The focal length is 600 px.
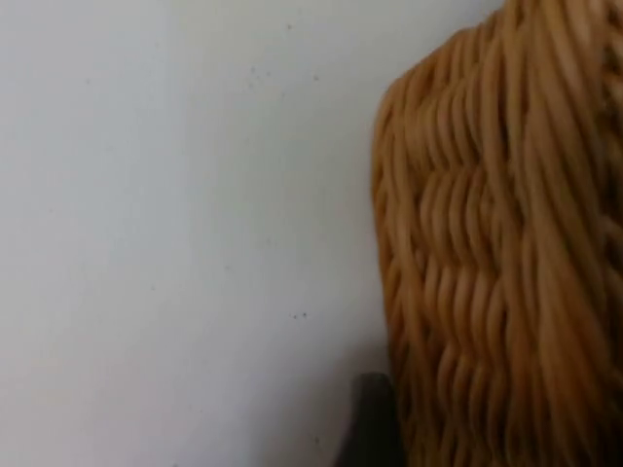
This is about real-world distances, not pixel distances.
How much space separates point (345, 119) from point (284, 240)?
31mm

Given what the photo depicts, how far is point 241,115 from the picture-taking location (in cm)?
12.0

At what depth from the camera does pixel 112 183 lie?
105 mm

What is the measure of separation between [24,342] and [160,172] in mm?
37

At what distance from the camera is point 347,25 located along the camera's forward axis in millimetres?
134

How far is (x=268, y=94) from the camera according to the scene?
0.124 m

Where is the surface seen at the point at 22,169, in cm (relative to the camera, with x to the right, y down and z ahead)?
(-4.6, -1.2, 9.5)

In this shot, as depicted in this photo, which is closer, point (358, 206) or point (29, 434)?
point (29, 434)

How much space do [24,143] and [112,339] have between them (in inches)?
1.41

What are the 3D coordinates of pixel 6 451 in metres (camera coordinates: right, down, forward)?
(-0.049, 0.033, 0.096)

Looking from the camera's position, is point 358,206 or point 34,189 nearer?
point 34,189

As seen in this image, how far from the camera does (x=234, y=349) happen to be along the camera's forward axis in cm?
12.1

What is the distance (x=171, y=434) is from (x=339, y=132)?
0.236 ft

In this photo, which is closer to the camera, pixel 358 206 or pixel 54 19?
pixel 54 19

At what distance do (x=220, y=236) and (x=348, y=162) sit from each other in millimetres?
36

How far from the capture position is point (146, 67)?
10.7 cm

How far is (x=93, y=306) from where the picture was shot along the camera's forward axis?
10.4 centimetres

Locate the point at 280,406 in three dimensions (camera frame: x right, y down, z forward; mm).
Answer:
(-7, 35, 130)

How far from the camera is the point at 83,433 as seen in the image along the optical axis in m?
0.104

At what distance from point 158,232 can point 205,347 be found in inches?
0.98

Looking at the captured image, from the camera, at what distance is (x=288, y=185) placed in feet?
0.416
